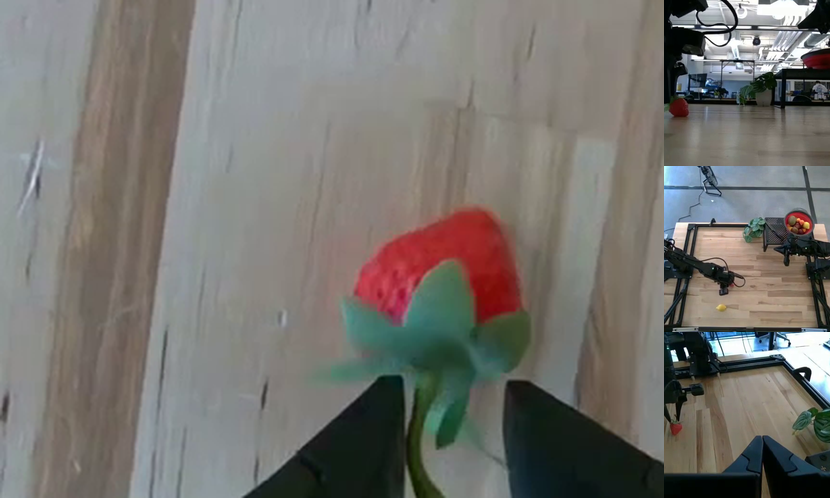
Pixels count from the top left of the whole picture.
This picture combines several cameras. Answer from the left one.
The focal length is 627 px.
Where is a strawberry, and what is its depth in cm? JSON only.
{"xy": [439, 287], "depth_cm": 10.2}
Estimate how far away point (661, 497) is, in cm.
6.5
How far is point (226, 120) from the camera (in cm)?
11.8
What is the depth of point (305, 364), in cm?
12.5
